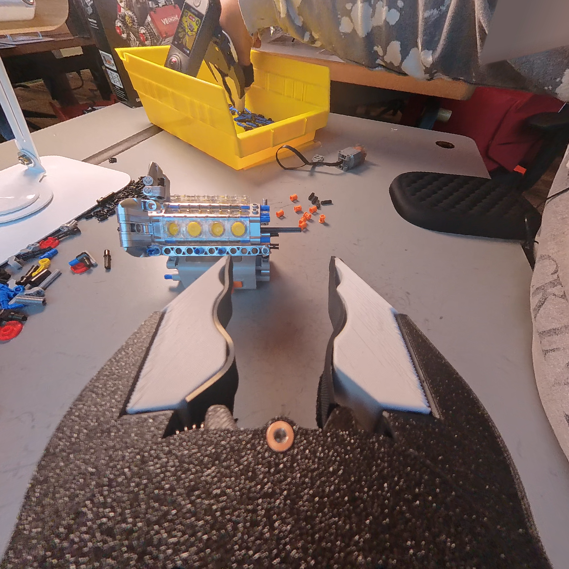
The range from the camera to pixel (182, 12) is 13 inches.
Straight-line distance, pixel (182, 12) to pixel (205, 92): 6 inches.
The image puts pixel (485, 357) at a depth of 8 inches.
A string stretched from pixel (437, 222) to pixel (485, 357) would measure 7 inches.
Pixel (517, 114) is at a depth of 28 inches.
From the lens, pixel (44, 295) is about 8 inches away.
